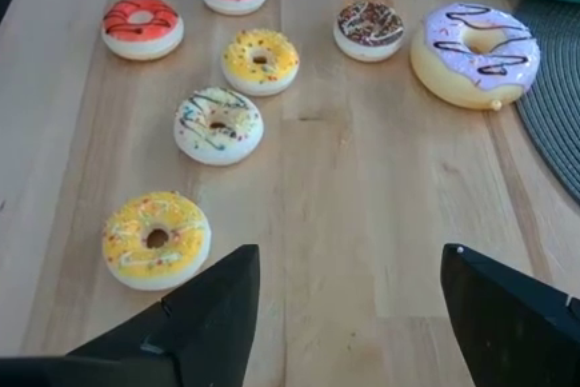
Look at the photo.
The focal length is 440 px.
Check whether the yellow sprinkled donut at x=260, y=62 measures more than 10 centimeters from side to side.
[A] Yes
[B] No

B

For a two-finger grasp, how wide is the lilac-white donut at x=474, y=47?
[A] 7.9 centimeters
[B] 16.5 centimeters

A

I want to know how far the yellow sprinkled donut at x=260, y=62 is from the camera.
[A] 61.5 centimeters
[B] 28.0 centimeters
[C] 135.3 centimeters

B

